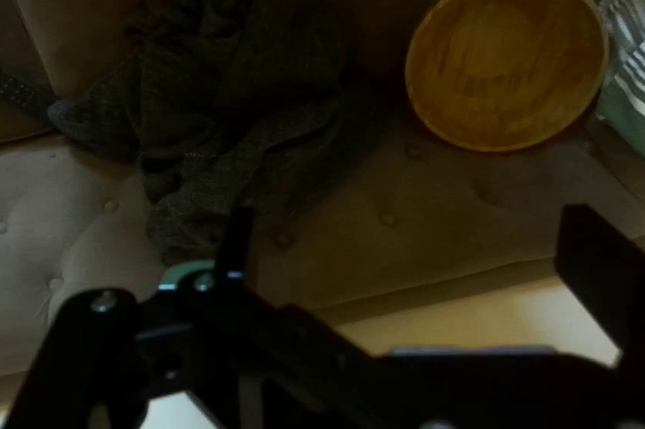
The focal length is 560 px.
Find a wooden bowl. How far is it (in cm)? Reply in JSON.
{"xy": [507, 52], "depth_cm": 84.1}
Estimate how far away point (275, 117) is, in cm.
86.3
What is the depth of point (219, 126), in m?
0.873
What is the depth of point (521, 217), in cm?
81.8
